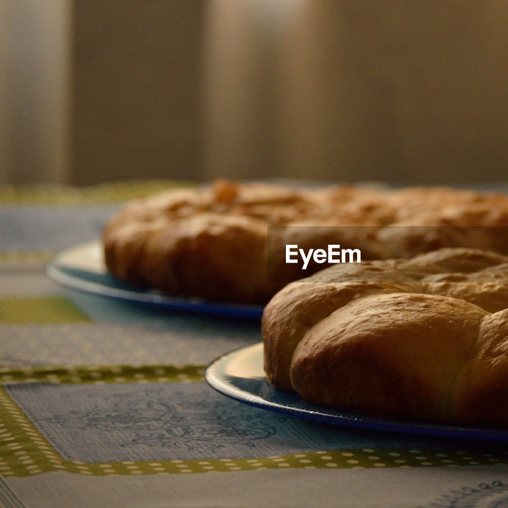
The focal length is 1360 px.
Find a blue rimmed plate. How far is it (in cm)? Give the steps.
Location: (102, 283)
Endpoints: (51, 264), (258, 319)
Span in pixels = sqrt((258 - 51)**2 + (319 - 264)**2) = 214 px
Physical span ~ 11.2 cm
Depth = focal length * physical span / span in pixels = 1360 * 11.2 / 214 = 71.2 cm
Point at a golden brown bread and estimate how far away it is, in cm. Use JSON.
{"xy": [305, 219], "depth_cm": 72.0}
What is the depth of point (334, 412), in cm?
47.7
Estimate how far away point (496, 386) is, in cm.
46.2
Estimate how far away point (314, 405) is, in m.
0.483
